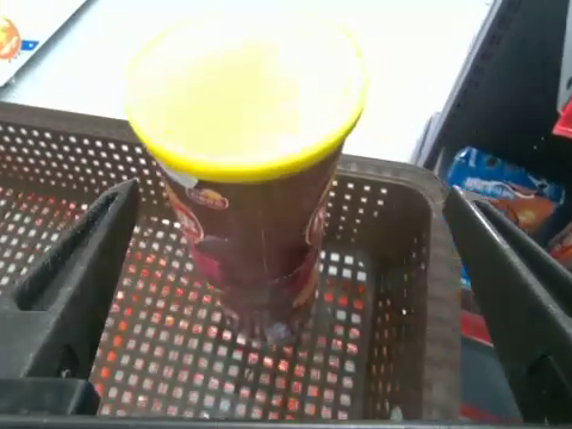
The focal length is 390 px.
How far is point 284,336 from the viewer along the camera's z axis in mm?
247

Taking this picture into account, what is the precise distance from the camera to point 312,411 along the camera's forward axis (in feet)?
0.833

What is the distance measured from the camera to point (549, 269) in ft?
0.312

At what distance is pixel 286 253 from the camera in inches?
6.00

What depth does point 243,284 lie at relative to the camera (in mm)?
170

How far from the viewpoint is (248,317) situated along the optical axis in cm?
21.0

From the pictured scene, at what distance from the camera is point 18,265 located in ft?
0.996

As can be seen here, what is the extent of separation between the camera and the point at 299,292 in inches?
7.69
